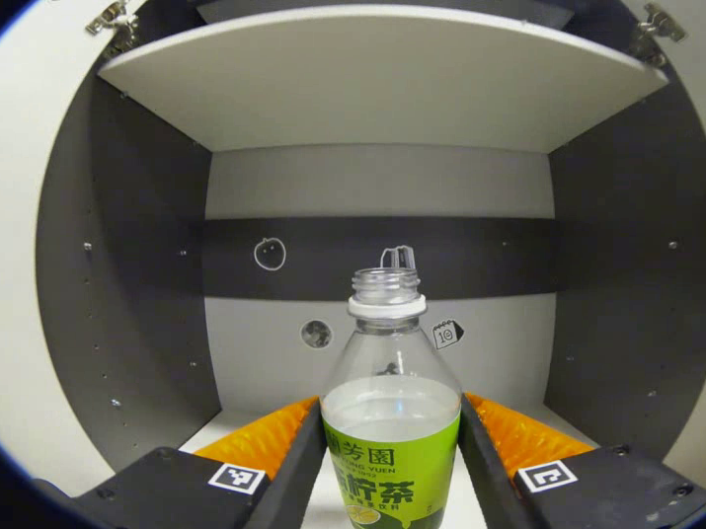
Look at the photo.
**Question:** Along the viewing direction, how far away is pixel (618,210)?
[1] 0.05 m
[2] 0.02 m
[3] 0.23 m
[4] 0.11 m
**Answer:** 3

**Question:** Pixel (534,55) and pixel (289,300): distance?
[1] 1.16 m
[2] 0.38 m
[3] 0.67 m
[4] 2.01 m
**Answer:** 2

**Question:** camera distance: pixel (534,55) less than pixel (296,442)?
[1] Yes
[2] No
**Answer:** 2

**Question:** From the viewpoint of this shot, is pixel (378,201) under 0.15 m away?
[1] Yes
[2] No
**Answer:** 2

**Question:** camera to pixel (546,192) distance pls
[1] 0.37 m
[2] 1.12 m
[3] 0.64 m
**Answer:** 1

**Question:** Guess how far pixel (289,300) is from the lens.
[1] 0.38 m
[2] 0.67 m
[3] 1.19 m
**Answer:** 1

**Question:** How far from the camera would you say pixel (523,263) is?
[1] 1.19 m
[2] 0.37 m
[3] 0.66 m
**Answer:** 2

